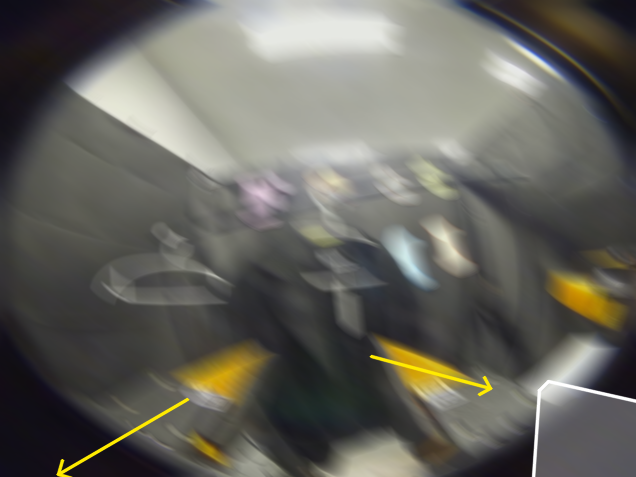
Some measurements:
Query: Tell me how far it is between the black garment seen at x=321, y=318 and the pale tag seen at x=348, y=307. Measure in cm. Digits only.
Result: 13.8
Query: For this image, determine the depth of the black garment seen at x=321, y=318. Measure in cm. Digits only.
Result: 27.5
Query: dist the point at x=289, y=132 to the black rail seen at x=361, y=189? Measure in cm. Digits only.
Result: 281.0
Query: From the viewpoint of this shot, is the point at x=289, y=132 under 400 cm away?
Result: Yes.
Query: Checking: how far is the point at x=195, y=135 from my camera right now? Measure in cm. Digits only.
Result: 199.0
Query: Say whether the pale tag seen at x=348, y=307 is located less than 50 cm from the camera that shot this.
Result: Yes.
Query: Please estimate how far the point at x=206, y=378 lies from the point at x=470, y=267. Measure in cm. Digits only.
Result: 121.9
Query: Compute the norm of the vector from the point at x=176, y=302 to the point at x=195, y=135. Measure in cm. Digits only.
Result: 248.9
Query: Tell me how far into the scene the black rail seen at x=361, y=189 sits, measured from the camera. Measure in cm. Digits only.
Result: 42.0
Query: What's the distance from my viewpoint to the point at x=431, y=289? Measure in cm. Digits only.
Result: 94.6
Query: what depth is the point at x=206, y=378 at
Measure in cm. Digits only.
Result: 8.5
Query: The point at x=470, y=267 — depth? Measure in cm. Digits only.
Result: 91.7
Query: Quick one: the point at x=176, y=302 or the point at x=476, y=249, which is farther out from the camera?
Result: point at x=476, y=249
